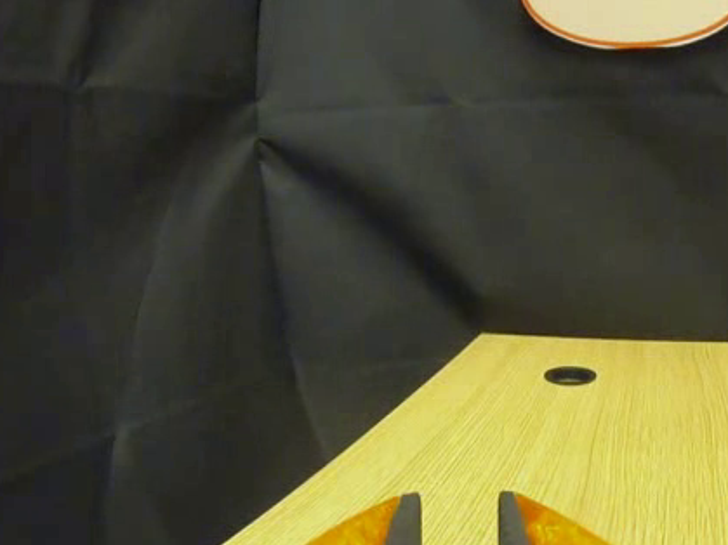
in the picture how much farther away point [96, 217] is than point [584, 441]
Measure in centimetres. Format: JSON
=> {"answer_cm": 7.6}
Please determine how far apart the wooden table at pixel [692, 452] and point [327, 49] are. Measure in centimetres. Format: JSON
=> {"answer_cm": 65.6}
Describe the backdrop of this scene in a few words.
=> creased black fabric-like sheet
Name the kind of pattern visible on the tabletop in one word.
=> woodgrain
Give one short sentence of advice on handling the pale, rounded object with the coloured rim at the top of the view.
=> Grip it gently by its edge and keep it steady.
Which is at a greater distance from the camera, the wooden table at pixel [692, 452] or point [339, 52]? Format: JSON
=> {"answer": "point [339, 52]"}
